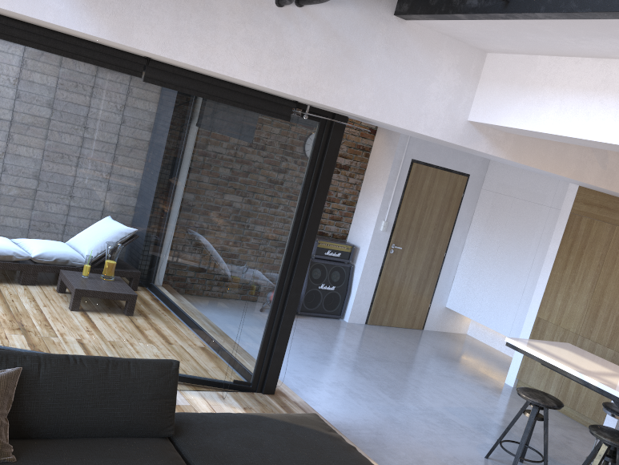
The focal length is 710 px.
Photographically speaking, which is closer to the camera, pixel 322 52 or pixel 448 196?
pixel 322 52

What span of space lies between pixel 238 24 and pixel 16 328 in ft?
8.06

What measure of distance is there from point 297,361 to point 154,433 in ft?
11.7

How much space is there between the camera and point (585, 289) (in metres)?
7.28

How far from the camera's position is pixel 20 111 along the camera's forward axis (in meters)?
4.36

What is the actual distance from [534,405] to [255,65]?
330 centimetres

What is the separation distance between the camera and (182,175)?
469 cm

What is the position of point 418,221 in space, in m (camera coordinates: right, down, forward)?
(1.36, -0.13, 8.94)

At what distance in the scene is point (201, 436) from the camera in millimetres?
3324

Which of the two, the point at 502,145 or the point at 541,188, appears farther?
the point at 541,188

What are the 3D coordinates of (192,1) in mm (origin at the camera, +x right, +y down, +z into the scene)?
(-591, -1164, 3620)

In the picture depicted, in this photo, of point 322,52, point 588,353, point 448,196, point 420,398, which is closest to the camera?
point 322,52

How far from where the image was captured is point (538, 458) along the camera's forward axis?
5857mm

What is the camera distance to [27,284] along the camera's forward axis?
4.56 meters

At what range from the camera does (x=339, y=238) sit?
8969 mm

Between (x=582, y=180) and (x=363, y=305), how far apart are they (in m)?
3.82

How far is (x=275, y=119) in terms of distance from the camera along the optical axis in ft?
15.7

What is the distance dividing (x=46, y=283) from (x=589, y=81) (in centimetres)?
353

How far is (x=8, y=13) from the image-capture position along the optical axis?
11.1 ft

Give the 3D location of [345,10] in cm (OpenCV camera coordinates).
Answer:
(20, -126, 409)

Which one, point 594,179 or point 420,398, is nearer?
point 594,179

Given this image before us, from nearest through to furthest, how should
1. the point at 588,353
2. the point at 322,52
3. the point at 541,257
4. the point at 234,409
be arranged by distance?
the point at 322,52 < the point at 234,409 < the point at 588,353 < the point at 541,257

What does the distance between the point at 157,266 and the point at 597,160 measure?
3.43 m
